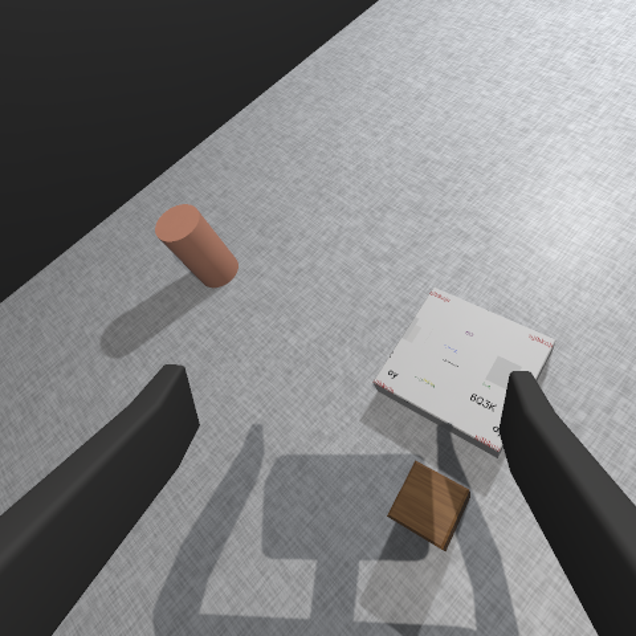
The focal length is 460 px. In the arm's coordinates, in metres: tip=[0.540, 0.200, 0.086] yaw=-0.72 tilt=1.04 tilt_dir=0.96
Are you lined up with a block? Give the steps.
Block: pixel (429, 505)
Where the gripper would land if it went straight down: (414, 485)
Gap right in the picture ≈ 0.008 m
Gap up in the picture ≈ -0.011 m
Picture right, in the arm's axes = (cos(yaw), sin(yaw)) = (cos(-0.72), sin(-0.72)) = (0.752, -0.659)
Picture up, in the arm's axes = (-sin(yaw), cos(yaw)) = (0.659, 0.752)
Move = gap right · picture right + gap up · picture up = 0.008 · (0.752, -0.659) + (-0.011) · (0.659, 0.752) = (-0.001, -0.014) m
New position = tip + move = (0.540, 0.200) + (-0.001, -0.014) = (0.539, 0.186) m
Distance to move = √((-0.001)² + (-0.014)²) = 0.014 m
Lined up (within 0.02 m)? 0.014 < 0.02, so yes
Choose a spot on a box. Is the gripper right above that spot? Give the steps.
Box: pixel (461, 366)
Where the gripper would land if it went straight down: (414, 485)
Gap right in the picture ≈ 0.031 m
Gap up in the picture ≈ 0.079 m
Picture right, in the arm's axes = (cos(yaw), sin(yaw)) = (cos(-0.72), sin(-0.72)) = (0.752, -0.659)
Picture up, in the arm's axes = (-sin(yaw), cos(yaw)) = (0.659, 0.752)
Move = gap right · picture right + gap up · picture up = 0.031 · (0.752, -0.659) + 0.079 · (0.659, 0.752) = (0.075, 0.039) m
New position = tip + move = (0.540, 0.200) + (0.075, 0.039) = (0.615, 0.239) m
Distance to move = √(0.075² + 0.039²) = 0.085 m
Lined up (within 0.02 m)? 0.085 ≥ 0.02, so no
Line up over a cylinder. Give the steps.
Cylinder: pixel (196, 245)
Where the gripper would land if it went straight down: (414, 485)
Gap right in the picture ≈ -0.170 m
Gap up in the picture ≈ 0.179 m
Picture right, in the arm's axes = (cos(yaw), sin(yaw)) = (cos(-0.72), sin(-0.72)) = (0.752, -0.659)
Picture up, in the arm's axes = (-sin(yaw), cos(yaw)) = (0.659, 0.752)
Move = gap right · picture right + gap up · picture up = -0.170 · (0.752, -0.659) + 0.179 · (0.659, 0.752) = (-0.010, 0.247) m
New position = tip + move = (0.540, 0.200) + (-0.010, 0.247) = (0.530, 0.447) m
Distance to move = √((-0.010)² + 0.247²) = 0.247 m
Lined up before the move (within 0.02 m)? 0.247 ≥ 0.02, so no
